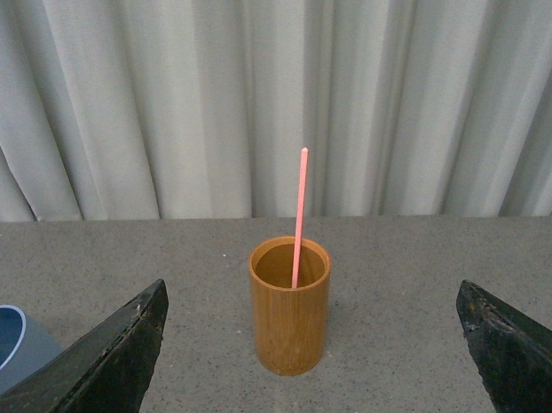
true distance pixel (198, 101) to pixel (83, 81) = 162 mm
pixel (234, 207) distance from viewpoint = 640 mm
camera-to-pixel (482, 59) distance = 558 mm
camera-nearest of pixel (492, 115) and pixel (408, 291) = Pixel (408, 291)
pixel (508, 237)/pixel (83, 81) closer to camera = Pixel (83, 81)
